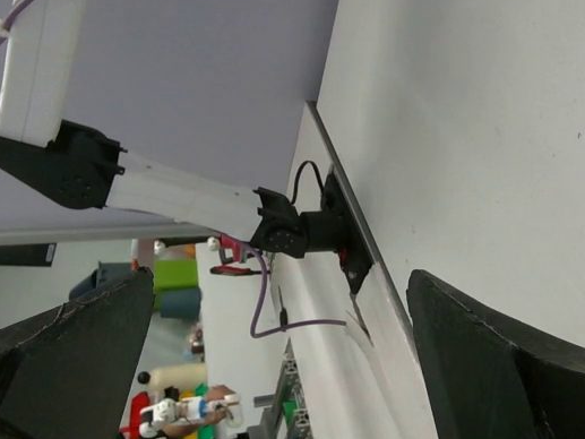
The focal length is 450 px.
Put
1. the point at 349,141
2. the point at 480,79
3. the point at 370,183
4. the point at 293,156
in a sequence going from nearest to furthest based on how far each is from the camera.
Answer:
the point at 480,79 < the point at 370,183 < the point at 349,141 < the point at 293,156

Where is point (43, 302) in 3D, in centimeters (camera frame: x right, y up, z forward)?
(-160.8, -53.7, 285.1)

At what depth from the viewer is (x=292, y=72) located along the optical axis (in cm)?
80.1

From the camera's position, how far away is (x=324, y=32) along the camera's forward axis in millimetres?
759

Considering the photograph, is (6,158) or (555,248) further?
(6,158)

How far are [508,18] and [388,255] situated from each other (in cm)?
29.7

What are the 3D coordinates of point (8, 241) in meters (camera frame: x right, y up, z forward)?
(-0.555, -0.043, 0.863)

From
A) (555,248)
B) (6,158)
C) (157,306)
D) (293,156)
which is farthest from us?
(157,306)

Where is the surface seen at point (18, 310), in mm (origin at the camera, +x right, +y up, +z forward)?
(-1741, -579, 2803)

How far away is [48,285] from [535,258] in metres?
3.193

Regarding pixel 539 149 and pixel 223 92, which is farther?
pixel 223 92

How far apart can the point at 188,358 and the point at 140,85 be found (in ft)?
7.741

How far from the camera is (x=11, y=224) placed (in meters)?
0.880

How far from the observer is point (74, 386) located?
0.097 meters

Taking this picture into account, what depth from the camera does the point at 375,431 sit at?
0.611 meters

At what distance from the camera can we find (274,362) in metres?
2.511

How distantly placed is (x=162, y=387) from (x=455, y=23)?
2.509m

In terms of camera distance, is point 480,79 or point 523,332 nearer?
point 523,332

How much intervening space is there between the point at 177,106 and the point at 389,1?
0.434 metres

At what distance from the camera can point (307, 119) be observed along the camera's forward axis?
0.843 meters

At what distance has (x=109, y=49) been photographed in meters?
0.711

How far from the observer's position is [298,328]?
0.998 meters

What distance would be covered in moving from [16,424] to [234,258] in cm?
161.8
